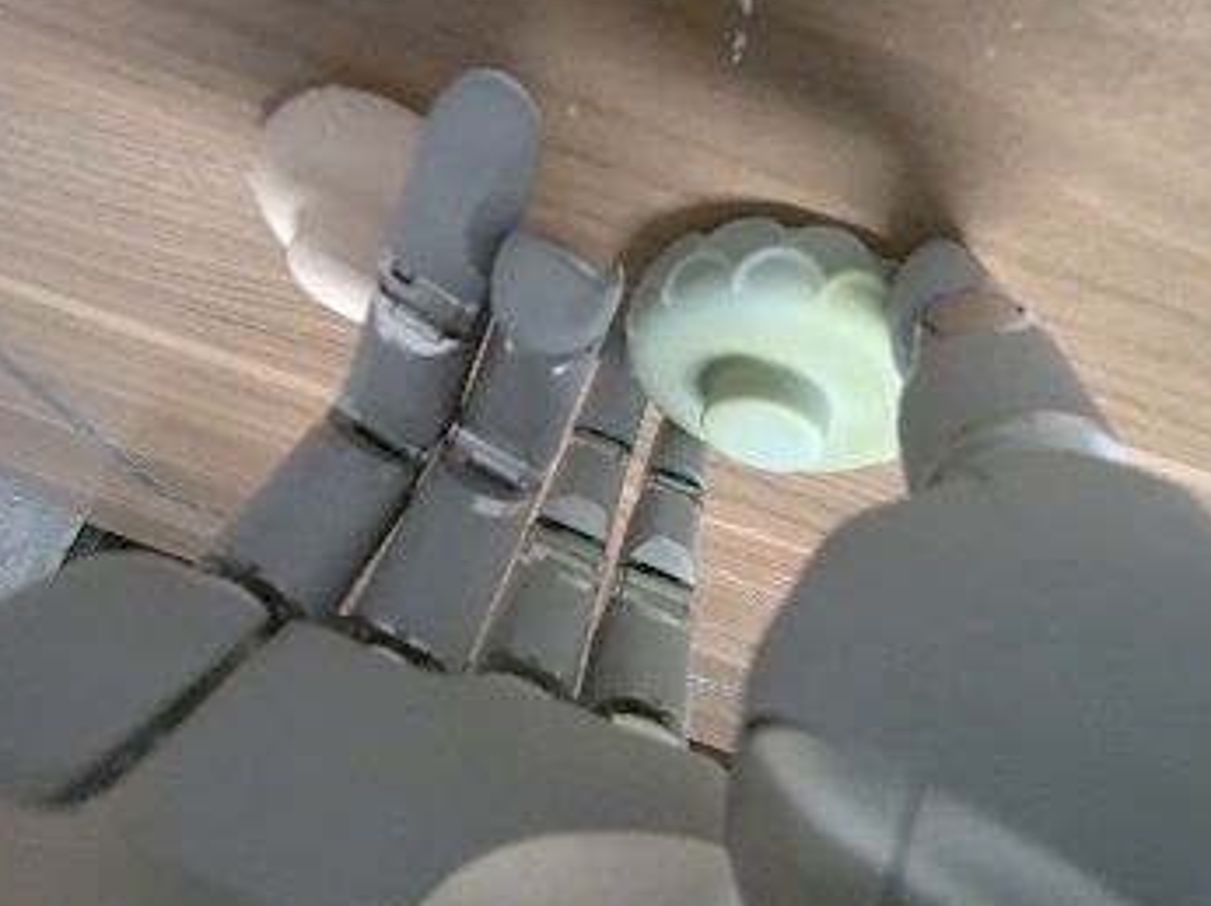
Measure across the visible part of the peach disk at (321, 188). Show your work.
Real size: about 3.5 cm
Endpoints: (292, 275), (354, 90)
Apparent size = sqrt((354 - 292)^2 + (275 - 90)^2) = 195 px
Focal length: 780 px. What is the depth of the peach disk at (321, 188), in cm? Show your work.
Distance = focal length * real size / apparent size = 780 * 3.5 / 195 = 14.0 cm
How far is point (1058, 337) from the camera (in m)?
0.143
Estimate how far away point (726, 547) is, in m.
0.287
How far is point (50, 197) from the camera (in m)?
0.221
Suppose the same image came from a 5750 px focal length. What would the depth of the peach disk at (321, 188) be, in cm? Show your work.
Distance = focal length * real size / apparent size = 5750 * 3.5 / 195 = 103.2 cm
